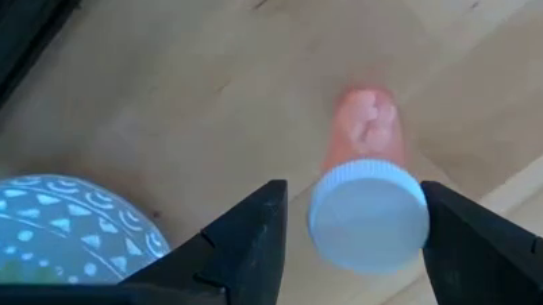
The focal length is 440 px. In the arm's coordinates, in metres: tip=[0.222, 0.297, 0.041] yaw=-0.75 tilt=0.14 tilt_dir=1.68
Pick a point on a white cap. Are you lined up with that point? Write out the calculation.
White cap: at (368, 216)
Where the gripper would land: (354, 204)
Error right in the picture: about 0.003 m
Error up in the picture: about 0.004 m
Picture right, in the arm's axes = (cos(yaw), sin(yaw)) = (cos(-0.75), sin(-0.75)) = (0.732, -0.682)
Picture up, in the arm's axes = (-sin(yaw), cos(yaw)) = (0.682, 0.732)
Move = error right * picture right + error up * picture up = 0.003 * (0.732, -0.682) + 0.004 * (0.682, 0.732) = (0.005, 0.001) m
Target = tip + move = (0.222, 0.297) + (0.005, 0.001) = (0.227, 0.298) m
Length of the move = sqrt(0.005^2 + 0.001^2) = 0.005 m
Lined up (within 0.02 m)? 0.005 < 0.02, so yes
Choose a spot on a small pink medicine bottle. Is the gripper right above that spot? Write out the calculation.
Small pink medicine bottle: at (365, 134)
Where the gripper would land: (354, 204)
Error right in the picture: about 0.002 m
Error up in the picture: about 0.011 m
Picture right, in the arm's axes = (cos(yaw), sin(yaw)) = (cos(-0.75), sin(-0.75)) = (0.732, -0.682)
Picture up, in the arm's axes = (-sin(yaw), cos(yaw)) = (0.682, 0.732)
Move = error right * picture right + error up * picture up = 0.002 * (0.732, -0.682) + 0.011 * (0.682, 0.732) = (0.009, 0.007) m
Target = tip + move = (0.222, 0.297) + (0.009, 0.007) = (0.231, 0.304) m
Length of the move = sqrt(0.009^2 + 0.007^2) = 0.011 m
Lined up (within 0.02 m)? 0.011 < 0.02, so yes
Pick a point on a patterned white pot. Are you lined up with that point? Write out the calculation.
Patterned white pot: at (56, 224)
Where the gripper would land: (354, 204)
Error right in the picture: about -0.085 m
Error up in the picture: about -0.013 m
Picture right, in the arm's axes = (cos(yaw), sin(yaw)) = (cos(-0.75), sin(-0.75)) = (0.732, -0.682)
Picture up, in the arm's axes = (-sin(yaw), cos(yaw)) = (0.682, 0.732)
Move = error right * picture right + error up * picture up = -0.085 * (0.732, -0.682) + (-0.013) * (0.682, 0.732) = (-0.071, 0.048) m
Target = tip + move = (0.222, 0.297) + (-0.071, 0.048) = (0.151, 0.345) m
Length of the move = sqrt((-0.071)^2 + 0.048^2) = 0.086 m
Lined up (within 0.02 m)? 0.086 >= 0.02, so no
